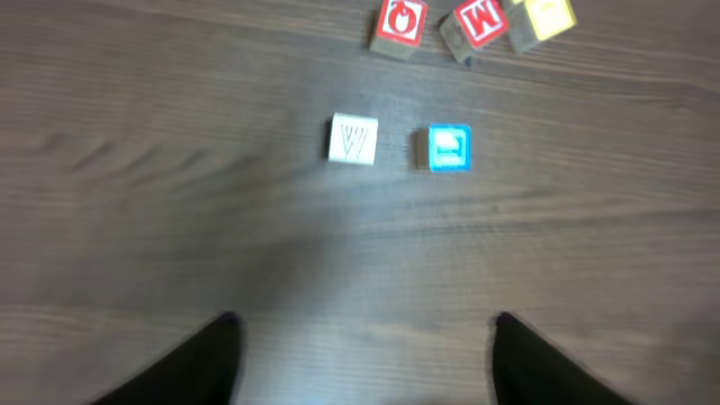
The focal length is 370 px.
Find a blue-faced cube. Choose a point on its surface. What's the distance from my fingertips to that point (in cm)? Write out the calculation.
Where the fingertips would meet: pixel (358, 332), depth ≈ 9.5 cm
Blue-faced cube: pixel (446, 142), depth ≈ 24.9 cm
Ahead = object depth - fingertip depth = 24.9 - 9.5 = 15.4 cm
Right of the fingertips ≈ 5.8 cm
Down from the fingertips ≈ -7.5 cm
Total distance = sqrt(ahead^2 + right^2 + down^2) = sqrt(15.4^2 + 5.8^2 + (-7.5)^2) = 18.1 cm
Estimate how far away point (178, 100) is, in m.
0.25
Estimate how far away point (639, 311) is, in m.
0.32
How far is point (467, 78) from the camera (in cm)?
27.9
